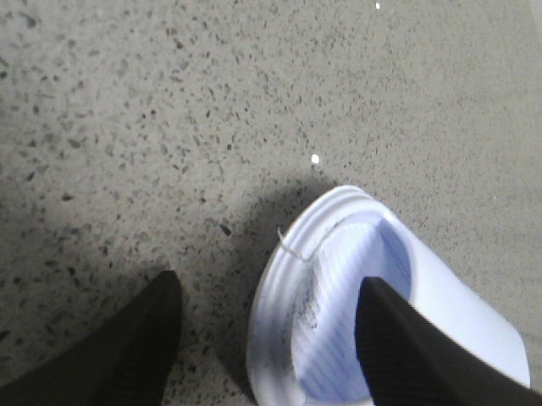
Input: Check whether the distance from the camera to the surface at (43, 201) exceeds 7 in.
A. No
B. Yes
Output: A
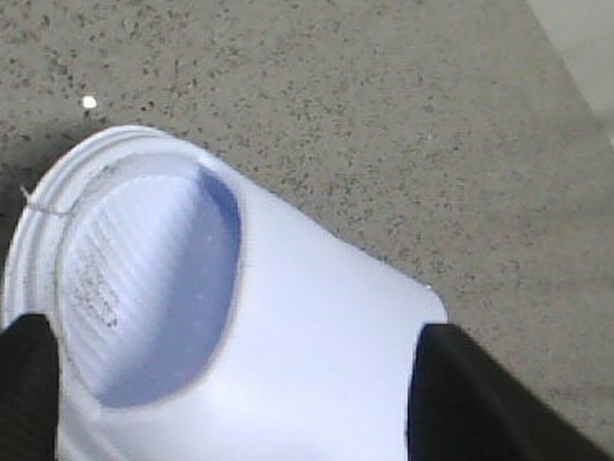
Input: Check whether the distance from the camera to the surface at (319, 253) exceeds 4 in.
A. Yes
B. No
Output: A
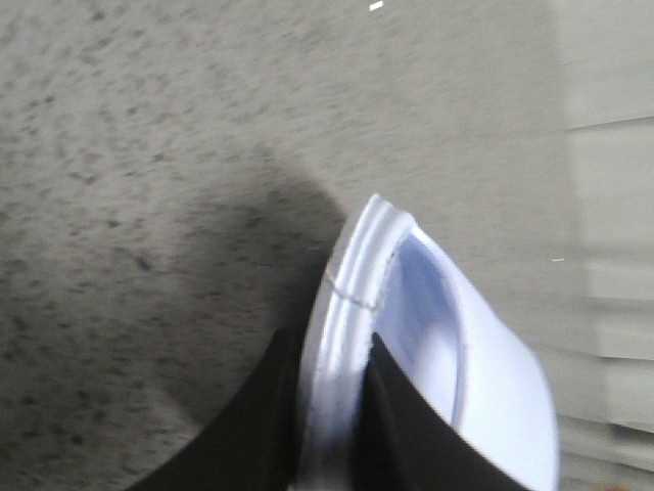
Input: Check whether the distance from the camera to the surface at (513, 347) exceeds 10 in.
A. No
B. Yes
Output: A
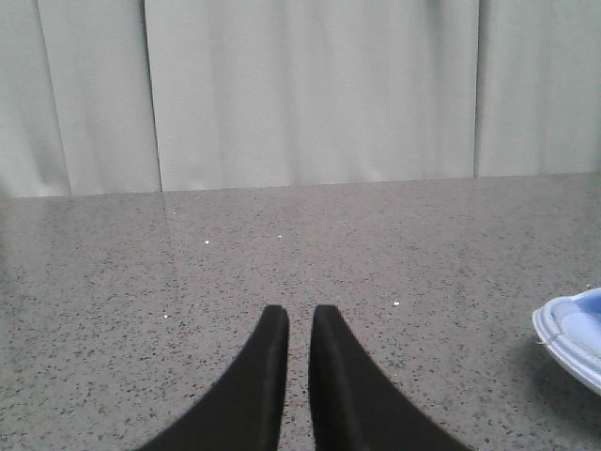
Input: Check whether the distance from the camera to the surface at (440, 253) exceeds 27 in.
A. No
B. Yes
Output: A
